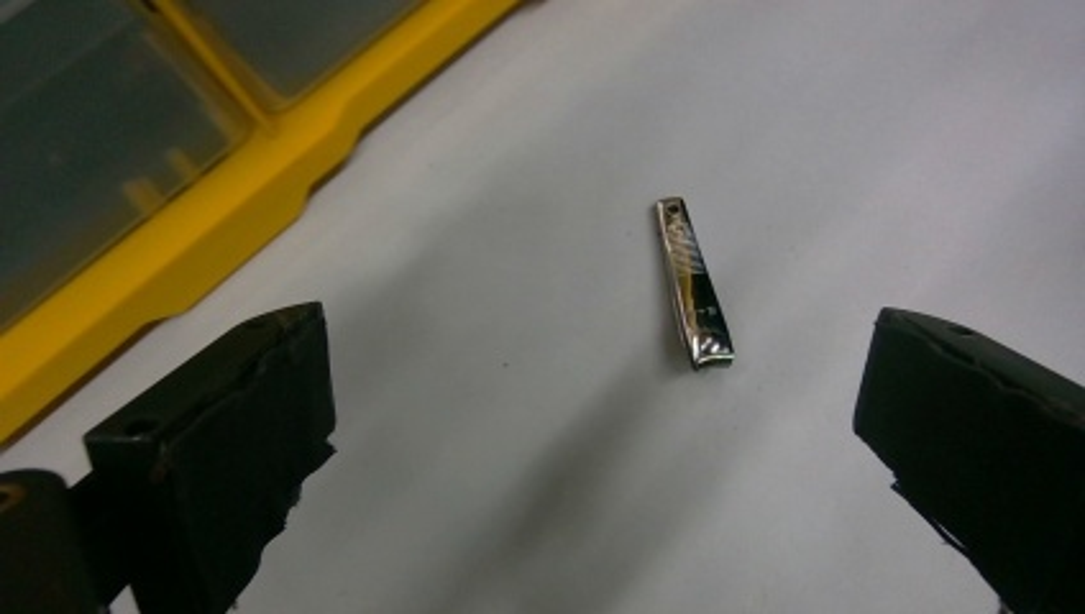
> Set the gripper width for the nail clipper: how wide is it?
roughly 0.5 inches
